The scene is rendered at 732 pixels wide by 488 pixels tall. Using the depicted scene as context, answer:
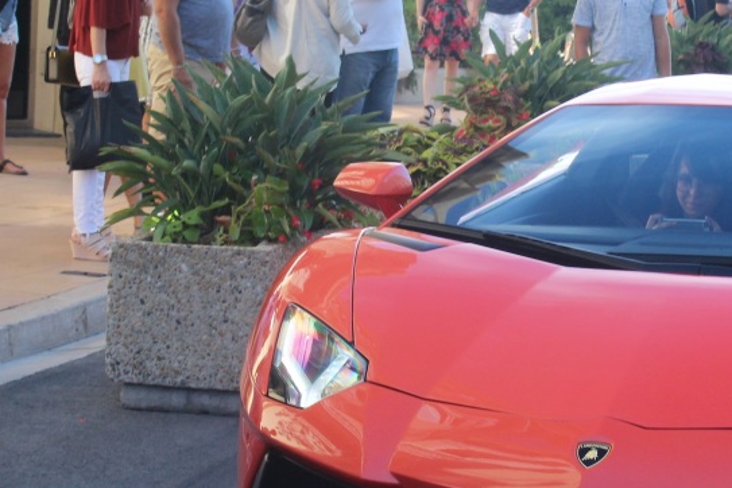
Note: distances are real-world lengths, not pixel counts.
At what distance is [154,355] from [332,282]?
98.9 inches

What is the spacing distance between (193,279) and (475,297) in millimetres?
2770

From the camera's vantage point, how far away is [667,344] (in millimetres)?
4224

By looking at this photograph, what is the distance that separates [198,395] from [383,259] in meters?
2.45

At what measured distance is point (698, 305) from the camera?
14.3 ft

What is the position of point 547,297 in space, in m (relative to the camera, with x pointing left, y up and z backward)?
(-0.42, -0.12, -4.48)

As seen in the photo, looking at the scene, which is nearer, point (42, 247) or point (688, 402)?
point (688, 402)

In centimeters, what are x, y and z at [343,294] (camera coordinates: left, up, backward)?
(5, -12, -464)

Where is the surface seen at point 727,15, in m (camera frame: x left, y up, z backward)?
(-3.23, 2.05, -17.46)

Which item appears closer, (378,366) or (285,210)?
(378,366)

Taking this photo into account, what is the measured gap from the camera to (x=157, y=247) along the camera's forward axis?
23.6ft

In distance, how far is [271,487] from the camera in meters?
4.41

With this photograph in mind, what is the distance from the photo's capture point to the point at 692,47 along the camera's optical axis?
49.1 ft

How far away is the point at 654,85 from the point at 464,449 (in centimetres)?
203

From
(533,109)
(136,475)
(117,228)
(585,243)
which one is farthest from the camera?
(117,228)

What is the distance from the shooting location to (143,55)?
11285 mm

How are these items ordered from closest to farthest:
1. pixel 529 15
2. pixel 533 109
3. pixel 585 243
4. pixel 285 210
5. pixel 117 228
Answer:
pixel 585 243
pixel 285 210
pixel 533 109
pixel 117 228
pixel 529 15

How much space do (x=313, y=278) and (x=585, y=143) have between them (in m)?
1.05

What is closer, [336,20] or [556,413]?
[556,413]

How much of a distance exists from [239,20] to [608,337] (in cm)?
677

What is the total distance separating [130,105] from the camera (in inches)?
388

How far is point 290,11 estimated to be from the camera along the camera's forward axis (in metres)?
10.6

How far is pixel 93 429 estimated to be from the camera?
22.4 feet
